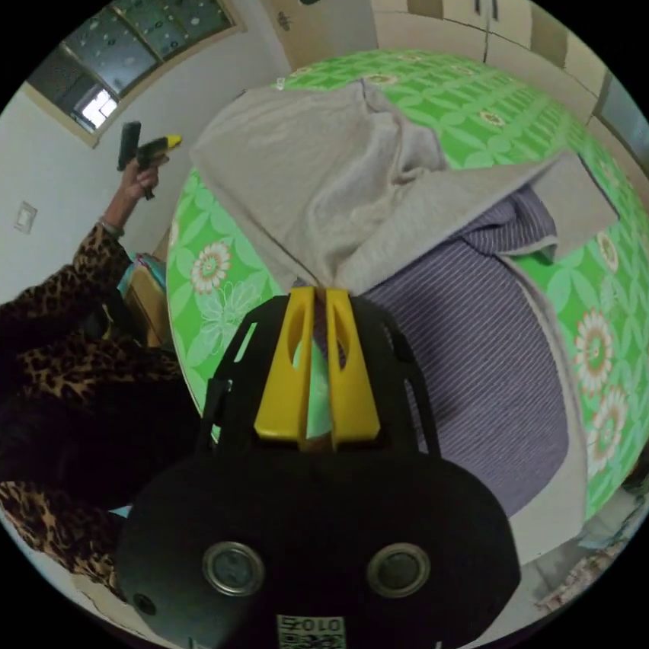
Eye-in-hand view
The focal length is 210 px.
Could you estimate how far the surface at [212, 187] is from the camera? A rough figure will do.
Approximately 24cm.

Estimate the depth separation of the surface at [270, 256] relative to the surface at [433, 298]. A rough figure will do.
By about 5cm.

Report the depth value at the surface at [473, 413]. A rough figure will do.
12cm from the camera.

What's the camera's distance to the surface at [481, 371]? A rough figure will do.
About 13cm from the camera.

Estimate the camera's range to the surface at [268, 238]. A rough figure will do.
About 19cm from the camera.

